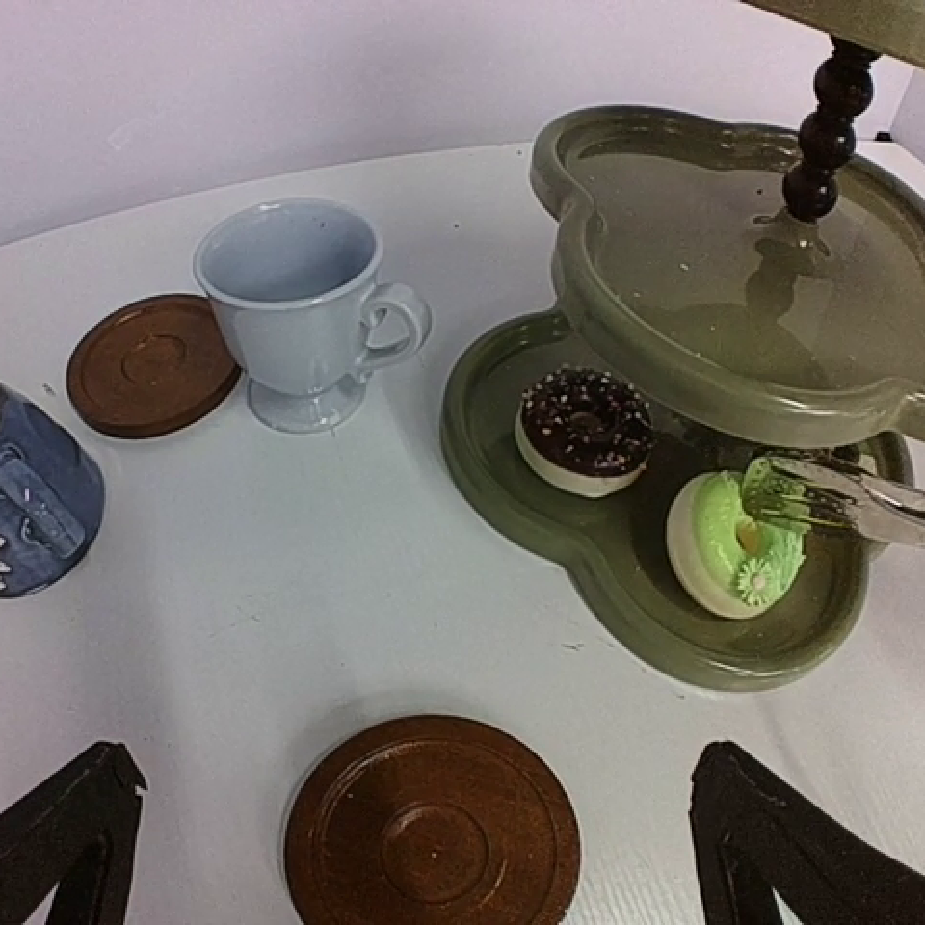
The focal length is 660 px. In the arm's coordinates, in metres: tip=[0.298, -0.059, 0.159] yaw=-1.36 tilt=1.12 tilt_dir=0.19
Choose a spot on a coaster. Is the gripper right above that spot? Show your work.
Coaster: pixel (438, 856)
Where the gripper would land: (403, 851)
Offset right in the picture ≈ 0.013 m
Offset up in the picture ≈ -0.003 m
Picture right, in the arm's axes = (cos(yaw), sin(yaw)) = (cos(-1.36), sin(-1.36)) = (0.209, -0.978)
Picture up, in the arm's axes = (-sin(yaw), cos(yaw)) = (0.978, 0.209)
Move = offset right × picture right + offset up × picture up = 0.013 × (0.209, -0.978) + (-0.003) × (0.978, 0.209) = (0.000, -0.013) m
New position = tip + move = (0.298, -0.059) + (0.000, -0.013) = (0.298, -0.072) m
Length of the move = √(0.000² + (-0.013)²) = 0.013 m
Lined up (within 0.02 m)? 0.013 < 0.02, so yes
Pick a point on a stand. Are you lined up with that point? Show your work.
Stand: pixel (669, 625)
Where the gripper would land: (403, 851)
Offset right in the picture ≈ 0.116 m
Offset up in the picture ≈ 0.090 m
Picture right, in the arm's axes = (cos(yaw), sin(yaw)) = (cos(-1.36), sin(-1.36)) = (0.209, -0.978)
Picture up, in the arm's axes = (-sin(yaw), cos(yaw)) = (0.978, 0.209)
Move = offset right × picture right + offset up × picture up = 0.116 × (0.209, -0.978) + 0.090 × (0.978, 0.209) = (0.112, -0.095) m
New position = tip + move = (0.298, -0.059) + (0.112, -0.095) = (0.410, -0.154) m
Length of the move = √(0.112² + (-0.095)²) = 0.147 m
Lined up (within 0.02 m)? 0.147 ≥ 0.02, so no
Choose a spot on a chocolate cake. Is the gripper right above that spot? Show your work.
Chocolate cake: pixel (586, 430)
Where the gripper would land: (403, 851)
Offset right in the picture ≈ 0.086 m
Offset up in the picture ≈ 0.181 m
Picture right, in the arm's axes = (cos(yaw), sin(yaw)) = (cos(-1.36), sin(-1.36)) = (0.209, -0.978)
Picture up, in the arm's axes = (-sin(yaw), cos(yaw)) = (0.978, 0.209)
Move = offset right × picture right + offset up × picture up = 0.086 × (0.209, -0.978) + 0.181 × (0.978, 0.209) = (0.195, -0.046) m
New position = tip + move = (0.298, -0.059) + (0.195, -0.046) = (0.493, -0.105) m
Length of the move = √(0.195² + (-0.046)²) = 0.200 m
Lined up (within 0.02 m)? 0.200 ≥ 0.02, so no
